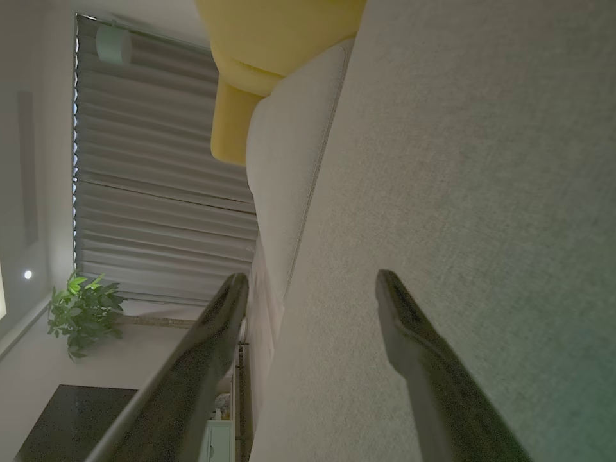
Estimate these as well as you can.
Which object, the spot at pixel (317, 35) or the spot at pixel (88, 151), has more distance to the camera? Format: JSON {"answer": "spot at pixel (88, 151)"}
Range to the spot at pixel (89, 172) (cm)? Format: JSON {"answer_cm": 339}
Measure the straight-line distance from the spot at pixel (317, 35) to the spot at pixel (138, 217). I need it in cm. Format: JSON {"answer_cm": 353}
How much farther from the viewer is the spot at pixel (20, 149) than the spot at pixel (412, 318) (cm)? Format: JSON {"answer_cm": 279}
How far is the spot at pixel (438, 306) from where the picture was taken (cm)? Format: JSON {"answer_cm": 15}
